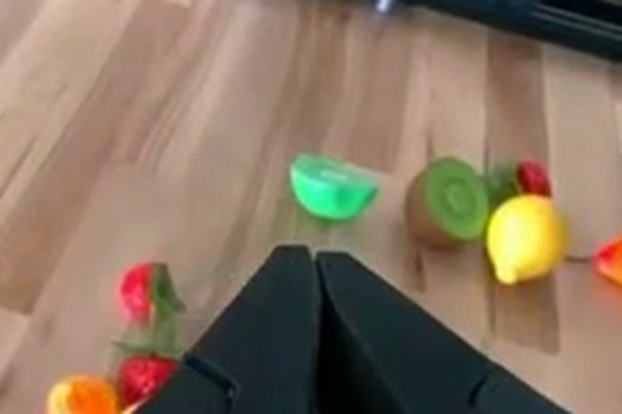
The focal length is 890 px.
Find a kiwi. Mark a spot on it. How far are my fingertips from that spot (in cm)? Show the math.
Where the fingertips would meet: at (312, 304), depth ~ 11.0 cm
Kiwi: at (448, 193), depth ~ 49.2 cm
Ahead = object depth - fingertip depth = 49.2 - 11.0 = 38.2 cm
Right of the fingertips ~ 11.1 cm
Down from the fingertips ~ 0.5 cm
Straight-line distance = sqrt(ahead**2 + right**2 + down**2) = sqrt(38.2**2 + 11.1**2 + 0.5**2) = 39.8 cm
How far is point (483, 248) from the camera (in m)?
0.511
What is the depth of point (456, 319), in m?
0.470
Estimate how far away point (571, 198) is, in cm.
55.7
